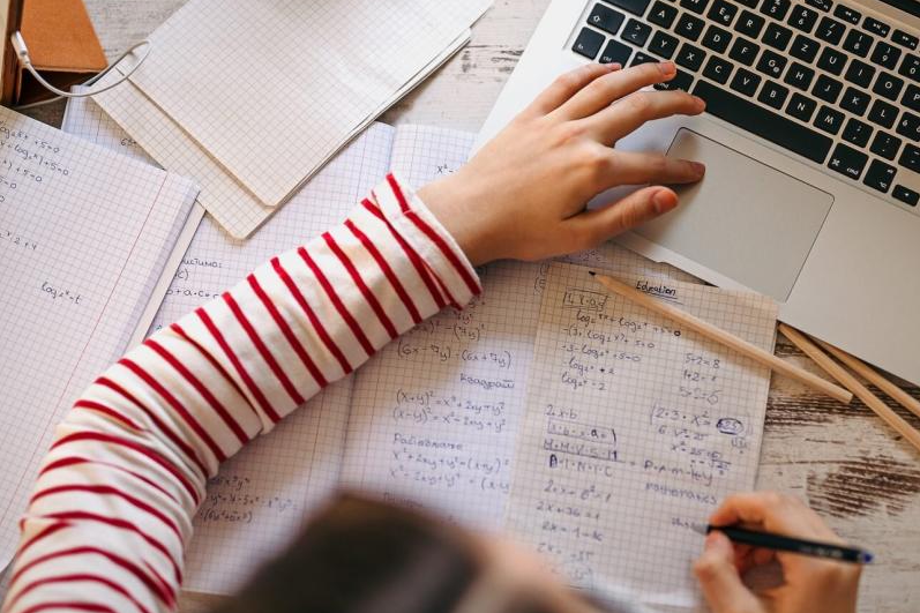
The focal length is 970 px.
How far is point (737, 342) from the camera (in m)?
0.732
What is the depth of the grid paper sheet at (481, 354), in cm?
72.4
